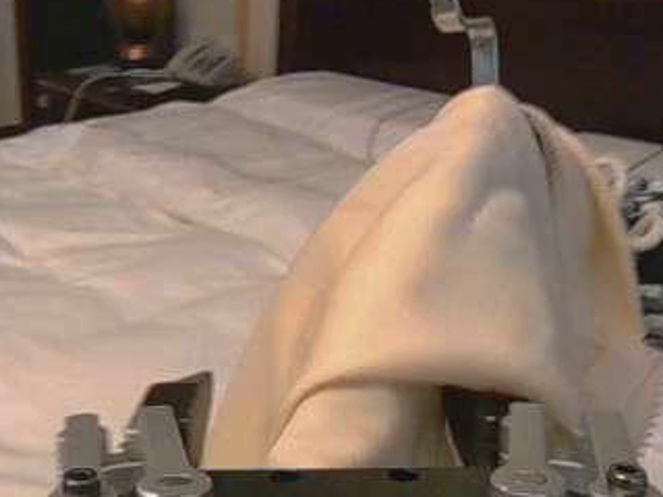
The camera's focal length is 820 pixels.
Q: Camera-to-point [359, 127] range in m?
A: approx. 1.96 m
Q: What distance separates point [274, 189] from point [235, 208] in m?
A: approx. 0.09 m
Q: What depth would a depth sensor at the camera report for point [274, 189] in m?
A: approx. 1.41 m
Q: Point [247, 23] — depth in m?
A: approx. 2.71 m
